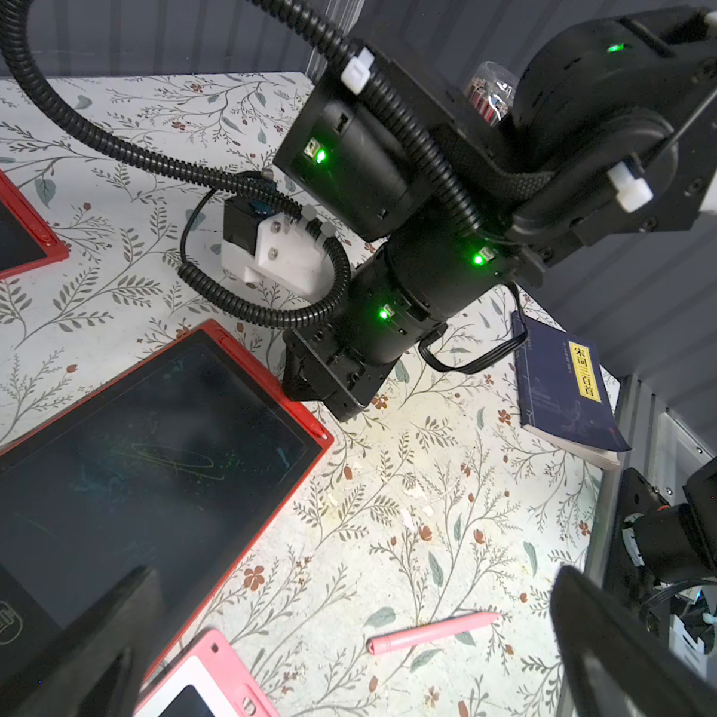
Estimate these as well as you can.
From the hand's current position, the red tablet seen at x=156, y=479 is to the left.
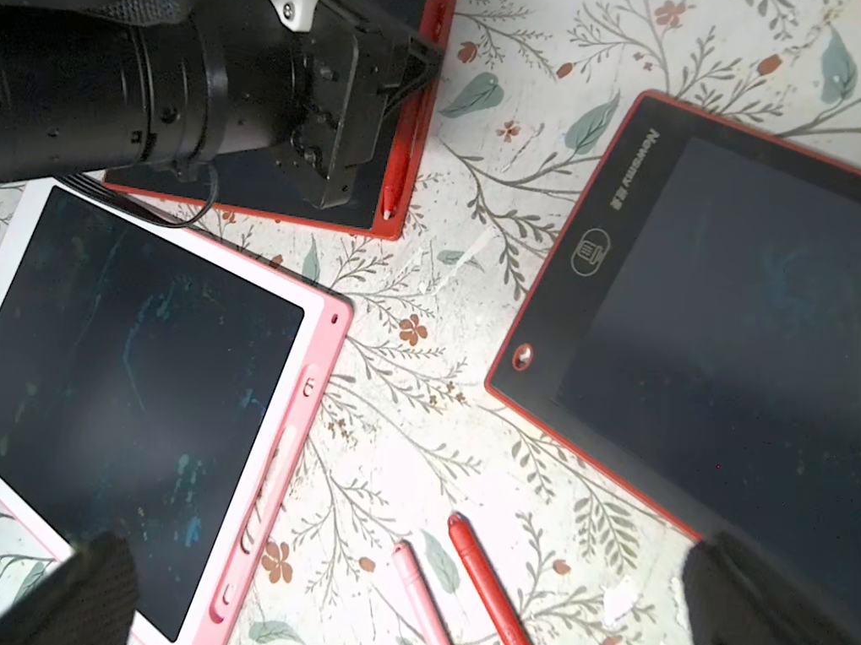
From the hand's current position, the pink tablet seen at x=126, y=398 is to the left.
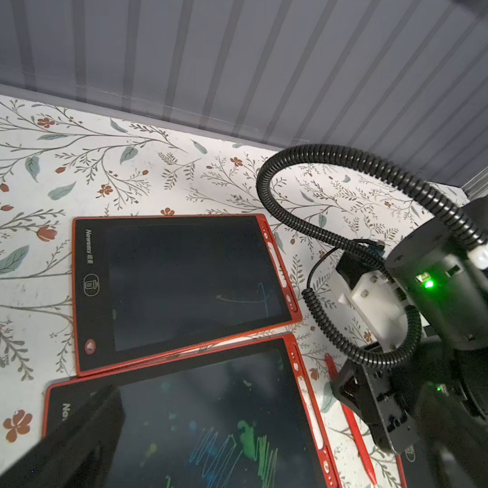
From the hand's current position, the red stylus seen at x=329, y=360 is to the right.
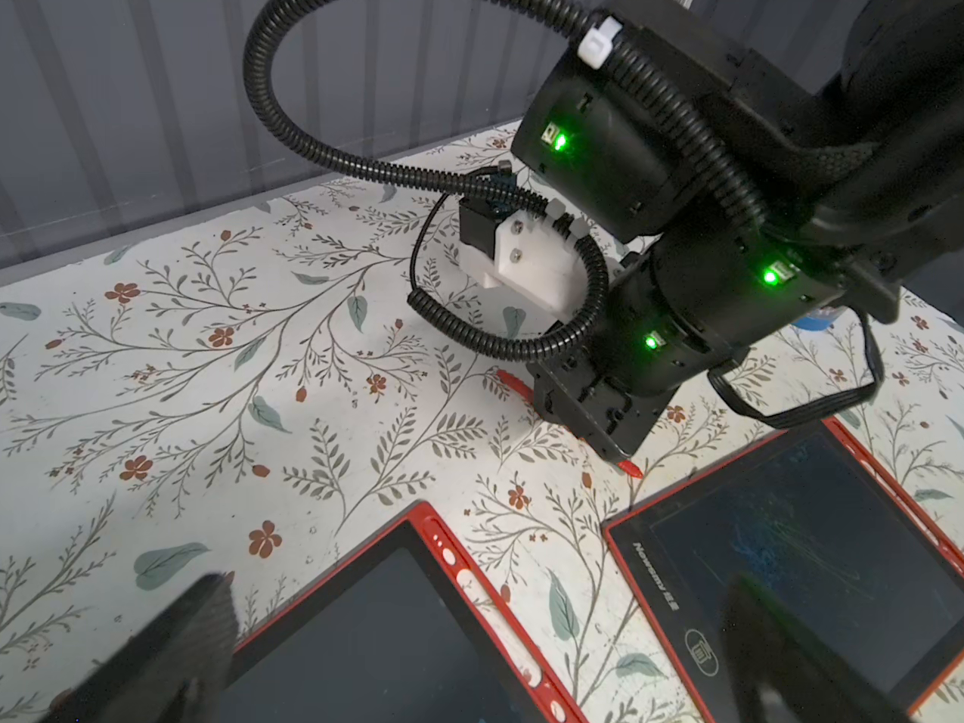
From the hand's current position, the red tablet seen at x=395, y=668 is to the left.
